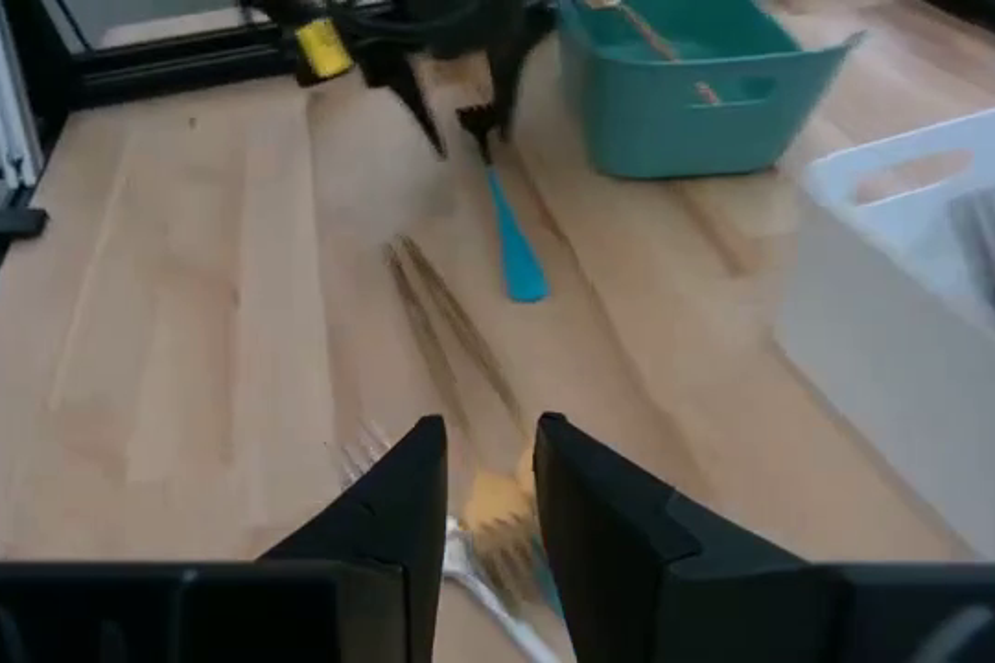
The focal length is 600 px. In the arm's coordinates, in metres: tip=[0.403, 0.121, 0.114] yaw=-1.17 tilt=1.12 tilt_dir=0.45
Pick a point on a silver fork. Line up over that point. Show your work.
Silver fork: at (463, 562)
Spot straight below the gripper: (508, 644)
Error right in the image: about -0.015 m
Error up in the image: about 0.029 m
Image right, in the arm's axes = (cos(yaw), sin(yaw)) = (cos(-1.17), sin(-1.17)) = (0.390, -0.921)
Image up, in the arm's axes = (-sin(yaw), cos(yaw)) = (0.921, 0.390)
Move = error right * image right + error up * image up = -0.015 * (0.390, -0.921) + 0.029 * (0.921, 0.390) = (0.021, 0.025) m
New position = tip + move = (0.403, 0.121) + (0.021, 0.025) = (0.424, 0.146) m
Distance to move = sqrt(0.021^2 + 0.025^2) = 0.033 m
Lined up already (within 0.02 m)? 0.033 >= 0.02, so no
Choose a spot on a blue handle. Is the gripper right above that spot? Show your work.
Blue handle: at (527, 288)
Spot straight below the gripper: (508, 644)
Error right in the image: about 0.022 m
Error up in the image: about 0.170 m
Image right, in the arm's axes = (cos(yaw), sin(yaw)) = (cos(-1.17), sin(-1.17)) = (0.390, -0.921)
Image up, in the arm's axes = (-sin(yaw), cos(yaw)) = (0.921, 0.390)
Move = error right * image right + error up * image up = 0.022 * (0.390, -0.921) + 0.170 * (0.921, 0.390) = (0.165, 0.046) m
New position = tip + move = (0.403, 0.121) + (0.165, 0.046) = (0.568, 0.167) m
Distance to move = sqrt(0.165^2 + 0.046^2) = 0.171 m
Lined up (within 0.02 m)? 0.171 >= 0.02, so no
